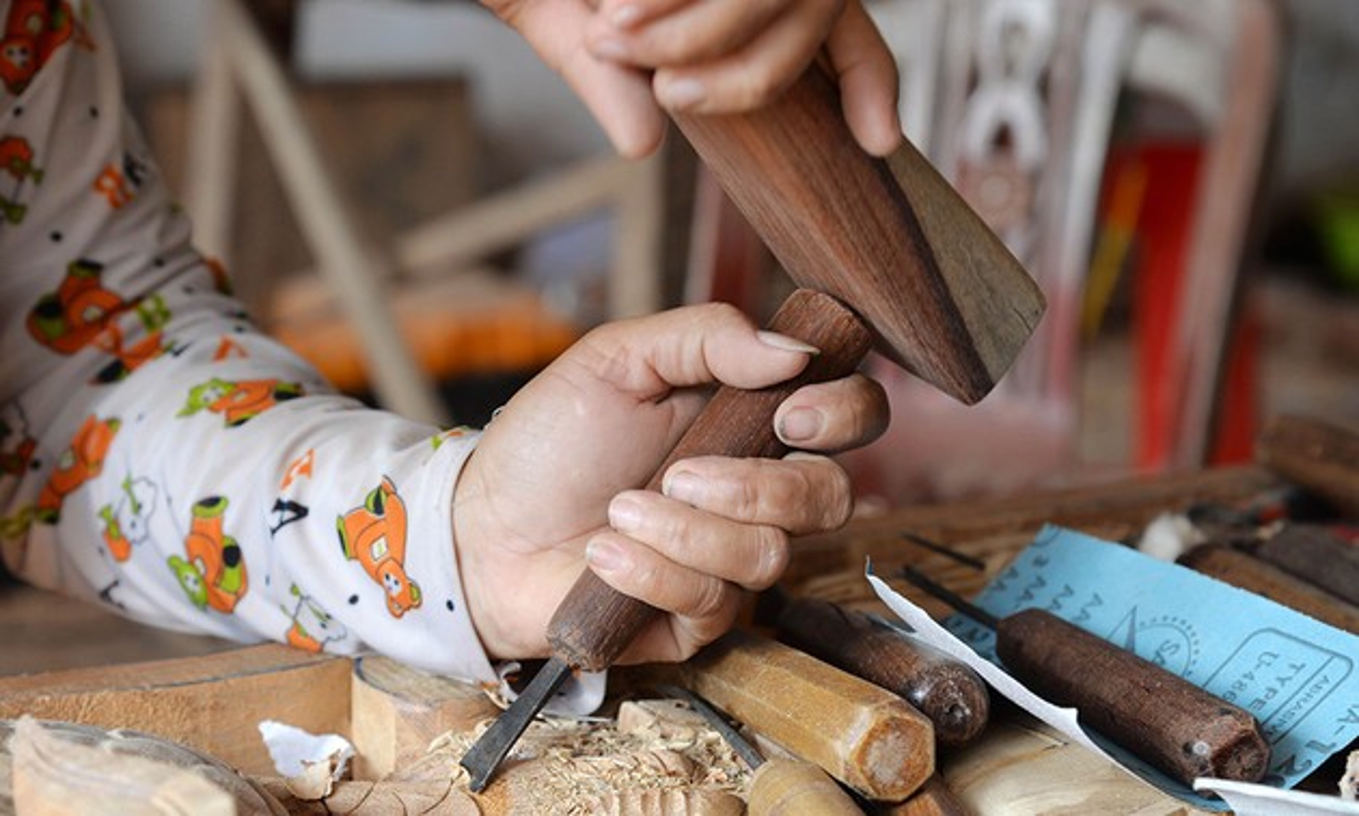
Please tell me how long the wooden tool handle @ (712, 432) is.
Probably 5 in.
